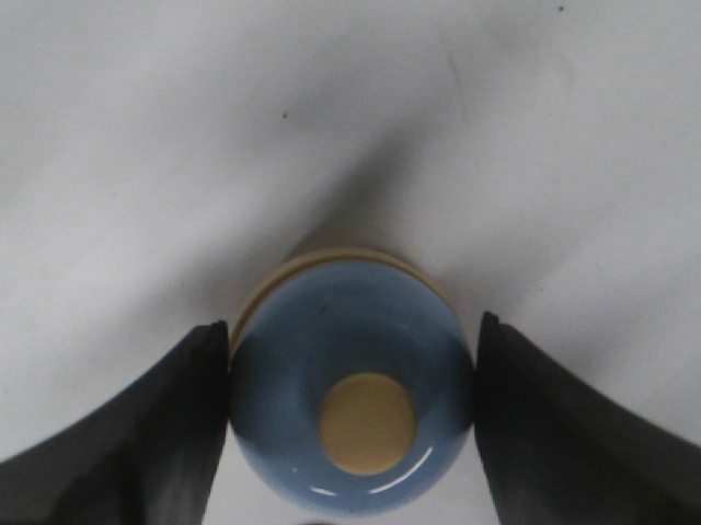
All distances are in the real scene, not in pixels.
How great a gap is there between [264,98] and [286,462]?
0.09 meters

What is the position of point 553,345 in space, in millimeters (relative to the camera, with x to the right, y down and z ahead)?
(60, 32, 161)

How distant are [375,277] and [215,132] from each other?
0.07 meters

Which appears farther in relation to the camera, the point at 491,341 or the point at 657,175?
the point at 657,175

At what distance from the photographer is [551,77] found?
156mm

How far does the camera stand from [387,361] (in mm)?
109

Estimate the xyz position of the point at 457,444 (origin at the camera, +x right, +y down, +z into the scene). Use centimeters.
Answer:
(2.3, 4.4, 11.6)

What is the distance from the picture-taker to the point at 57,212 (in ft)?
0.49

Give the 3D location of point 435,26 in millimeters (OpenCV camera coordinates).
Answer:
(24, -60, 152)

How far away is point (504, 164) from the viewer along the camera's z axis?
15.6cm

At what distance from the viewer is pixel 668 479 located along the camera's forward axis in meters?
0.06

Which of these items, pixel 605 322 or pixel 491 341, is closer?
pixel 491 341

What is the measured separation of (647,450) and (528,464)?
0.03 meters

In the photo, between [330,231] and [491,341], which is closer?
[491,341]

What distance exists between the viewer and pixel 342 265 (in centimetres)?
12.4

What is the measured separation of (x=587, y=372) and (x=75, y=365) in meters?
0.15

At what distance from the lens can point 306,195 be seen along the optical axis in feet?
0.50

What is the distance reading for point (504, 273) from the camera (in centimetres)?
15.8

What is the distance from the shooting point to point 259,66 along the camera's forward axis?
0.15 m

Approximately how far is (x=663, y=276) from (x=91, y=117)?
171 mm
